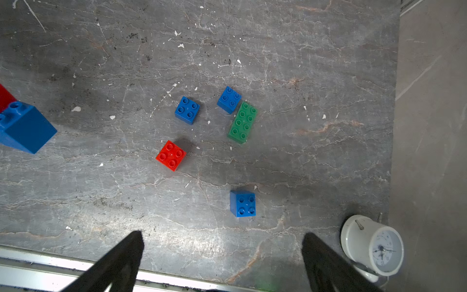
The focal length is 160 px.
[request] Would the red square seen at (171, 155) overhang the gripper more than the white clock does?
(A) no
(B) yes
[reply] (A)
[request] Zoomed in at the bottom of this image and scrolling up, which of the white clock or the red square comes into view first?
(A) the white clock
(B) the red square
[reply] (A)
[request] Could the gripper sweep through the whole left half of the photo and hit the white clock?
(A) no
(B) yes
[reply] (A)
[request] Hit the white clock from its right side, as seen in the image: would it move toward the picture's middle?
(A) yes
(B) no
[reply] (A)
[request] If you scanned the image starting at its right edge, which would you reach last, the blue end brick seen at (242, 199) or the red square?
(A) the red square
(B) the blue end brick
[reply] (A)
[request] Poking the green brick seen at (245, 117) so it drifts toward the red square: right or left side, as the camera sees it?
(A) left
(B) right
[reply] (B)
